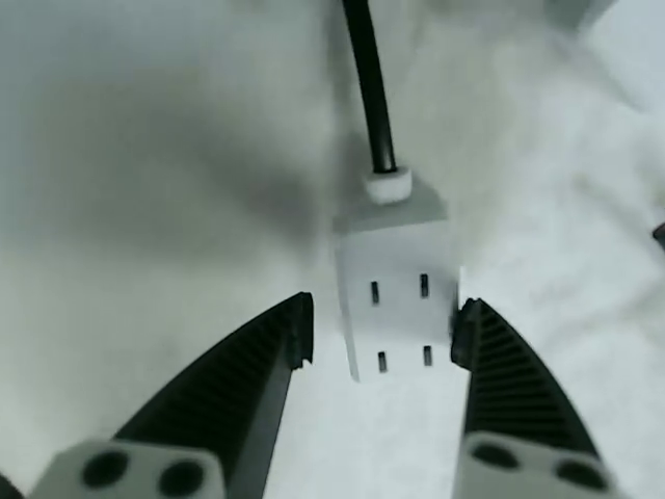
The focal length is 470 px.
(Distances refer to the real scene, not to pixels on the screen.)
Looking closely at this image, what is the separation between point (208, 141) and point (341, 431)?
105 millimetres

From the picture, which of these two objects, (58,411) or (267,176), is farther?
(58,411)

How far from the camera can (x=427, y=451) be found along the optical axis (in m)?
0.165

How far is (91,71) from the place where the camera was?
111 mm

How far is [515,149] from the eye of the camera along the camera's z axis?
4.68 inches

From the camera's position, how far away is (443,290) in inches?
4.69

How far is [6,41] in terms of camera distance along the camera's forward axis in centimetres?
10.8

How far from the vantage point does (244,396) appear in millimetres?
93

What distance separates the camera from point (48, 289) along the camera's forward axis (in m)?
0.137

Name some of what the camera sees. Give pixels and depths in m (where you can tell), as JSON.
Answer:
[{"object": "white table", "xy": [136, 156], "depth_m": 0.120}, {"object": "white outlet socket", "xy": [400, 301], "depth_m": 0.120}, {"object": "black cable", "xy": [369, 94]}]

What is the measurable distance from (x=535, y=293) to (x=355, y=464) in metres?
0.088

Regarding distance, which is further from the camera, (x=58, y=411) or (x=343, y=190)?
(x=58, y=411)

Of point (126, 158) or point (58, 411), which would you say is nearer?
point (126, 158)

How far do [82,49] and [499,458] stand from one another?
12.2 cm

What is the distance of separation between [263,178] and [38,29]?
0.061m

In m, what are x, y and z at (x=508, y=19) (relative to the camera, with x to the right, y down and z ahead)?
(0.038, -0.052, 0.106)

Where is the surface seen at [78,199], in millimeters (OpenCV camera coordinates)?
(-70, -13, 125)

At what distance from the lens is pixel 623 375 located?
0.150 m
